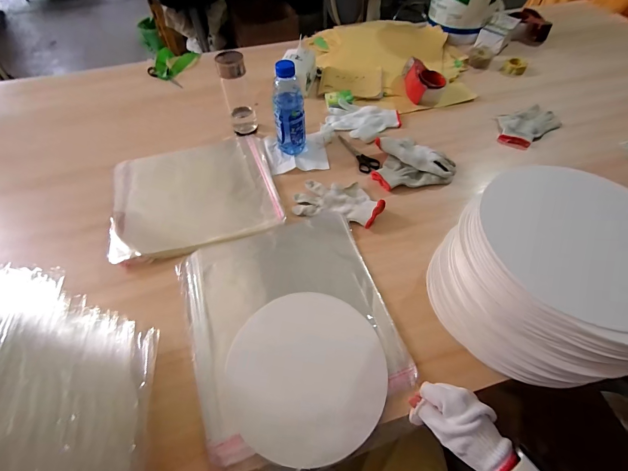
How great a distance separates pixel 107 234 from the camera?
605 mm

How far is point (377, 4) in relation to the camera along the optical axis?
47.04 inches

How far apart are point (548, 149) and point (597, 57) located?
1.903ft

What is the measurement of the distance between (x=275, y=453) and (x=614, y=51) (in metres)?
1.532

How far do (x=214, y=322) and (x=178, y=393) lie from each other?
111 millimetres

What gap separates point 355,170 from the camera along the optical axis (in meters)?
0.714

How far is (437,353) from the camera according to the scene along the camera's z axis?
48.0cm

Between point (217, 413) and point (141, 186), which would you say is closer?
point (217, 413)

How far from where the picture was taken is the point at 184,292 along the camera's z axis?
54.7 cm

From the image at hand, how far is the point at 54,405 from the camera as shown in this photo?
0.314 meters

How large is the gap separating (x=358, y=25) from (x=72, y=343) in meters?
1.279

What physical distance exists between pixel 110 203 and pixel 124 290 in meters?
0.239

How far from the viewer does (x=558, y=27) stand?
1115 mm

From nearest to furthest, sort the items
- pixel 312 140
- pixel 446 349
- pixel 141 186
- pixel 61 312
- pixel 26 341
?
pixel 26 341, pixel 61 312, pixel 446 349, pixel 141 186, pixel 312 140

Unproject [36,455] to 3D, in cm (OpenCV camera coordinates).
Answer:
(-25.5, 20.2, 27.9)

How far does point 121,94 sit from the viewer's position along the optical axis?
84.9cm

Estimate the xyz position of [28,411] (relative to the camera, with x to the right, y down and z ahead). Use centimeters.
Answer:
(-26.9, 16.6, 28.6)

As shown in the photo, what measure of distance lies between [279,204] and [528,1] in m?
2.444

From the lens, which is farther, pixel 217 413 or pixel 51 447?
pixel 217 413

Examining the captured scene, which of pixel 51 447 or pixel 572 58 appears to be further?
pixel 572 58

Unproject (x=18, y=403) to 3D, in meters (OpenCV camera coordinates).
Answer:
(-0.269, 0.153, 0.276)

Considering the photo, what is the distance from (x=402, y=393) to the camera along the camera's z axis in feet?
1.442

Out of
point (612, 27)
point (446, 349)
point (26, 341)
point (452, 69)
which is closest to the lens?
point (26, 341)
